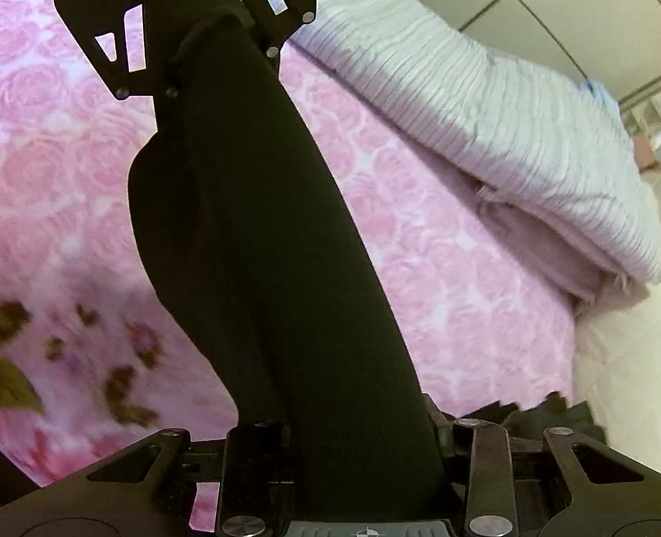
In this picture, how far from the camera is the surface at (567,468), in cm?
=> 6.6 cm
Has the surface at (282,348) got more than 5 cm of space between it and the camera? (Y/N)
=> Y
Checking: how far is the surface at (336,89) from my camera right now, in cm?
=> 80.3 cm
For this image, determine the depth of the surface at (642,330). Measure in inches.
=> 30.9 in
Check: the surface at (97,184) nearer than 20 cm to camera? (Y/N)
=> N
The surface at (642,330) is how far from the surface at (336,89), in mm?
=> 861 mm
